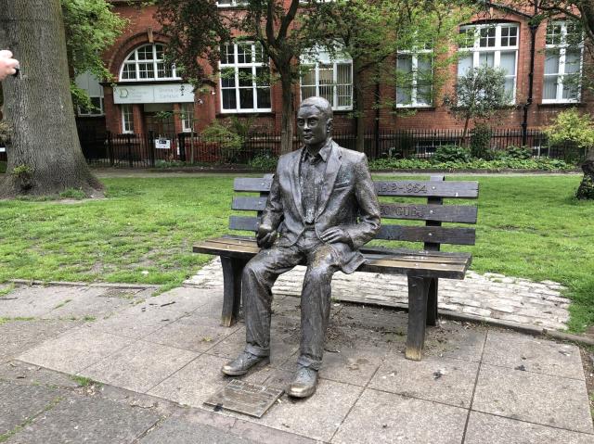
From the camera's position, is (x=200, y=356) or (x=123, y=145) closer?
(x=200, y=356)

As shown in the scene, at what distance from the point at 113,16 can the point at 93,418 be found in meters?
23.2

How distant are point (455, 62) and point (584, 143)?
19.8 feet

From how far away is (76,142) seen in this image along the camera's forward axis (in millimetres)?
12031

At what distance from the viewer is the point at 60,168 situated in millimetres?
11711

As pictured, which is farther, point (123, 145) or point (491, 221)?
point (123, 145)

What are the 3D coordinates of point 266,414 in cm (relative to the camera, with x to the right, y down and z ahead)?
(-17, 107, 289)

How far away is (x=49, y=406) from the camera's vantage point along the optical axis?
302 cm

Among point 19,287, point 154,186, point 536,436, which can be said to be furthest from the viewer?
point 154,186

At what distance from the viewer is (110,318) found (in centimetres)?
450

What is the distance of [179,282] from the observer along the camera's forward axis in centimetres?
559

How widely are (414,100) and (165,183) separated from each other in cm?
1197

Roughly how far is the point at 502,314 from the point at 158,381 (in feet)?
9.43

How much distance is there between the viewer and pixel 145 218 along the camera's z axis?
9336mm

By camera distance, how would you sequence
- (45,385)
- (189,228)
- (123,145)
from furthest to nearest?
(123,145), (189,228), (45,385)

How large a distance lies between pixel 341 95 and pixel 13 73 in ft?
71.2

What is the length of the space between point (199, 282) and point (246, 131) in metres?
16.7

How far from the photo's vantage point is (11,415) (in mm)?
2916

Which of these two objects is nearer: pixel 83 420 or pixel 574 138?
pixel 83 420

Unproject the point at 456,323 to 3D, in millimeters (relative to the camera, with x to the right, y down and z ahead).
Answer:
(1315, 836, 4289)

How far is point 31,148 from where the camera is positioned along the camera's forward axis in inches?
452

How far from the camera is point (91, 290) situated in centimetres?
538

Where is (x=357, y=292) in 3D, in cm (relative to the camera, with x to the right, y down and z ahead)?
(60, 70, 516)
